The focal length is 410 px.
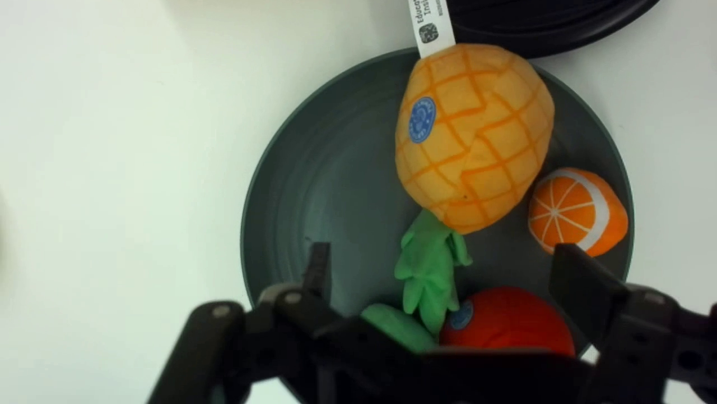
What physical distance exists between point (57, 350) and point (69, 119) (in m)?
0.172

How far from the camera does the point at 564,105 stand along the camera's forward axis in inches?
9.79

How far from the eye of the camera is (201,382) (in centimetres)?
8.3

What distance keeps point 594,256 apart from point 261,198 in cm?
21.9

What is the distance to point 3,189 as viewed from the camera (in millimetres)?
281

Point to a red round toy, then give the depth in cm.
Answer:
(507,320), 24.3 cm

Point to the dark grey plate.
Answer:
(292, 186)

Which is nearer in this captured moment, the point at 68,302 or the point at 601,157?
the point at 601,157

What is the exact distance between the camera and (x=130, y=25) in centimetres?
26.1

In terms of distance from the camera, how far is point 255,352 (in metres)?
0.111

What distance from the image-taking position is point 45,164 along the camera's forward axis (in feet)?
0.911

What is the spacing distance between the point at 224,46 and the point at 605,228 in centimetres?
25.7

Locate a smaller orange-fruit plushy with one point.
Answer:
(580, 211)

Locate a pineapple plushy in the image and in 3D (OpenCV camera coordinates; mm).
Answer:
[476, 134], at (54, -32, 190)

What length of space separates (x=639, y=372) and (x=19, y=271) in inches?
14.39

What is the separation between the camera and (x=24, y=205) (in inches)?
11.15

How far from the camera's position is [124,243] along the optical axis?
29.1 cm

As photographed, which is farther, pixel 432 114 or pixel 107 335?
pixel 107 335

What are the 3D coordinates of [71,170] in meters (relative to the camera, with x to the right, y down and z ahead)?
(-0.196, -0.022, 0.279)

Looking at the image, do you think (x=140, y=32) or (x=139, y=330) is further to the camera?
(x=139, y=330)

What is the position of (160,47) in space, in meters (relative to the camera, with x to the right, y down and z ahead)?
(-0.128, -0.100, 0.264)
